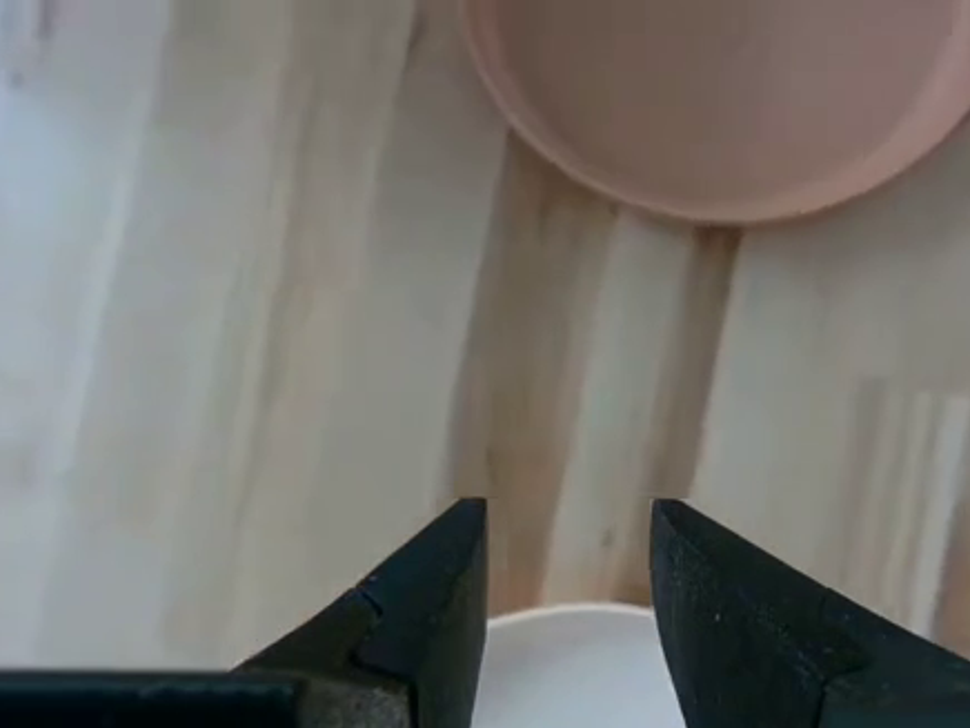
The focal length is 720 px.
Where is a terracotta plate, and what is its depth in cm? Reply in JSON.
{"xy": [733, 110], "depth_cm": 25.5}
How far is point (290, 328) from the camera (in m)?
0.261
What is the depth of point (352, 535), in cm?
25.6
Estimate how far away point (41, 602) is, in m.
0.261
